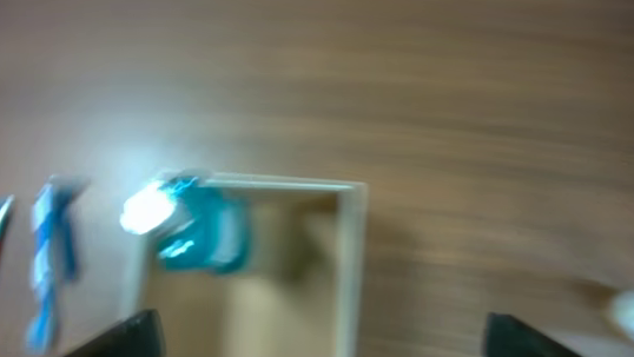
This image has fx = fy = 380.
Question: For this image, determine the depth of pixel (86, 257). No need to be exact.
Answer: The depth is 445 millimetres.

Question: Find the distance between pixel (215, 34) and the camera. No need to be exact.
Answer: The depth is 509 millimetres.

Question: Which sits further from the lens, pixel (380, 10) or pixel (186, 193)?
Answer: I'd go with pixel (380, 10).

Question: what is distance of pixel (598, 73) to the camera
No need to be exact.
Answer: Estimated at 430 millimetres.

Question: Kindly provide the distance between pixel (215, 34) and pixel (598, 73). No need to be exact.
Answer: approx 471 millimetres

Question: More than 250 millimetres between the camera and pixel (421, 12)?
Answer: Yes.

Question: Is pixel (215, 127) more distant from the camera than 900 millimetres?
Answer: No.

